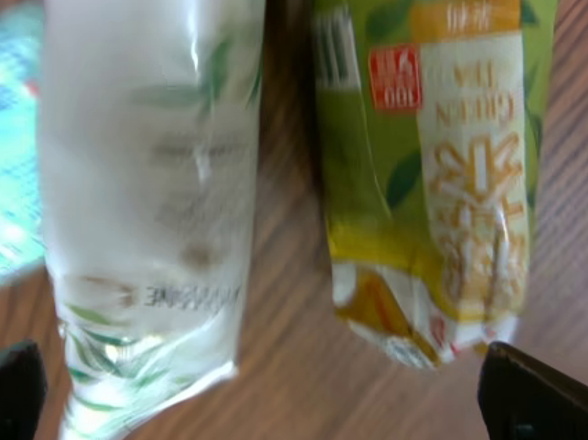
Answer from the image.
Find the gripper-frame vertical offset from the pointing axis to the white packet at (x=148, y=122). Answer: 4.4 cm up.
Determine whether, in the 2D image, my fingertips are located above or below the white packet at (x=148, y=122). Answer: Below.
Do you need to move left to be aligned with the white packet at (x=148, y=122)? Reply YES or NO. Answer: YES.
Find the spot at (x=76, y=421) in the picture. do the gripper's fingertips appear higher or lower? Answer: Higher.
